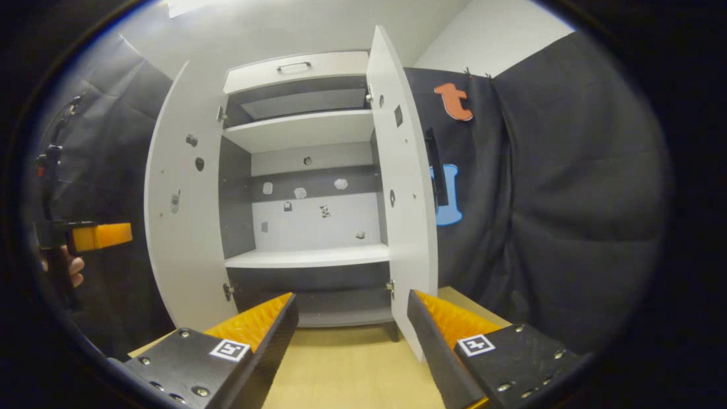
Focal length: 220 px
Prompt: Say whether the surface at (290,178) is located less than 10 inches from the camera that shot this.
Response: Nope

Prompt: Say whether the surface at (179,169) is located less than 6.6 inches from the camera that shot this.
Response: Nope

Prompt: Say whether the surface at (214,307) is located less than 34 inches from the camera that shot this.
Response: Yep

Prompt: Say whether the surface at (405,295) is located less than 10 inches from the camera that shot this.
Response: Nope

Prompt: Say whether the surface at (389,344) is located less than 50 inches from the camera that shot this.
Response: Yep

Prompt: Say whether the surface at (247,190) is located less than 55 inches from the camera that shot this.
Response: Yep

